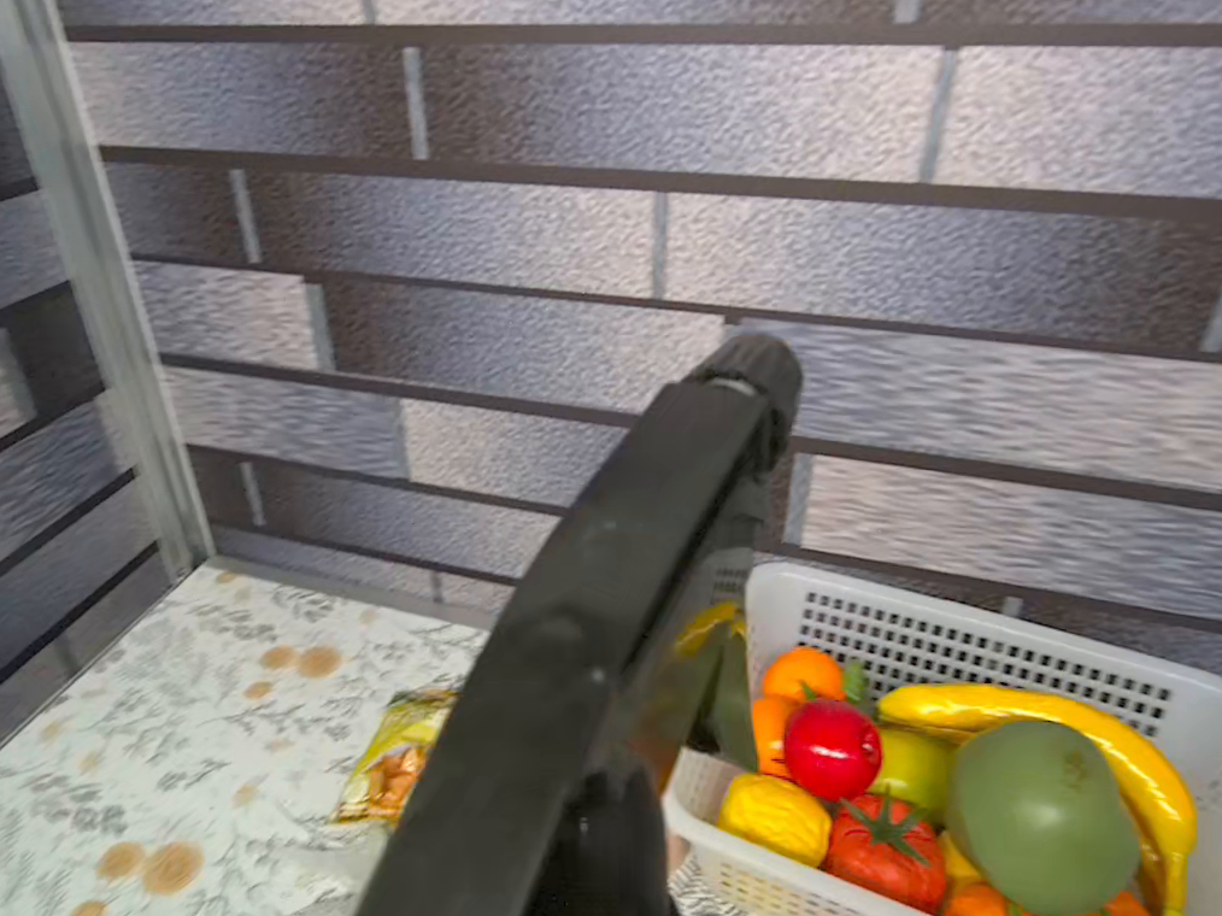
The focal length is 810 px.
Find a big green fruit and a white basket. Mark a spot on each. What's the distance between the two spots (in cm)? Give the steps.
Big green fruit: at (1043, 827), depth: about 43.4 cm
White basket: at (922, 641), depth: about 62.6 cm
Difference across the image: about 6.7 cm
Depth difference = 62.6 - 43.4 = 19.2 cm
Straight-line distance = sqrt(difference across the image^2 + depth difference^2) = sqrt(6.7^2 + 19.2^2) = 20.3 cm
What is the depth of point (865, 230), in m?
0.543
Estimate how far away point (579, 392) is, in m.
0.670
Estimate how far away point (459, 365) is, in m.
0.694
